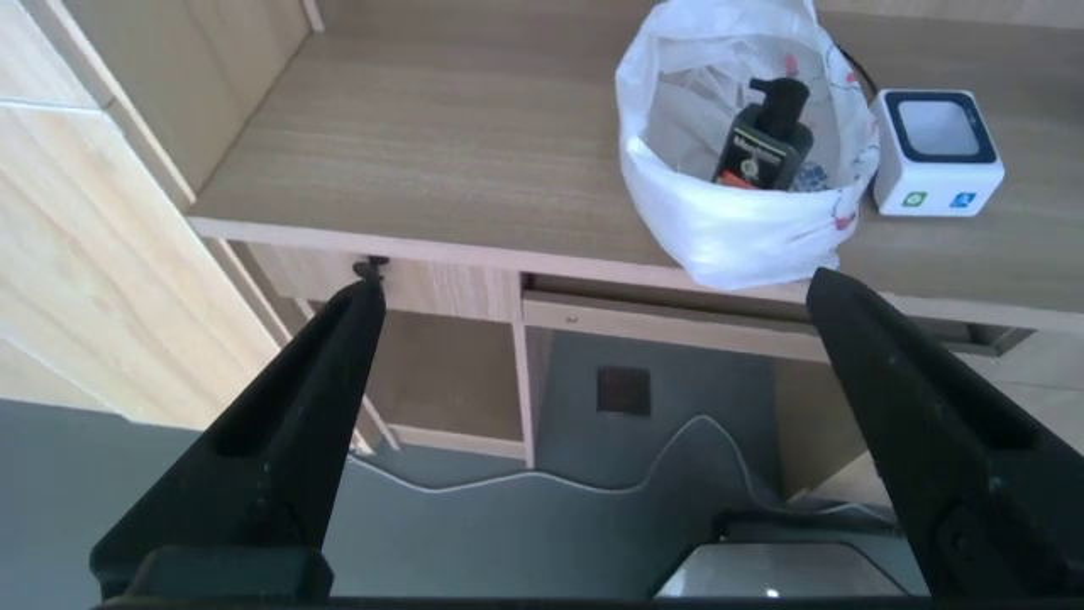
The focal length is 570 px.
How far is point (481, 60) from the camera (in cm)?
67.3
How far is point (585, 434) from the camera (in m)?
1.153
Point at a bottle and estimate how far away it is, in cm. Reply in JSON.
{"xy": [769, 141], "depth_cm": 45.3}
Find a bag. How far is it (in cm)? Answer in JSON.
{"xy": [751, 238], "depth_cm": 42.0}
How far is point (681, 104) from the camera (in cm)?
60.6
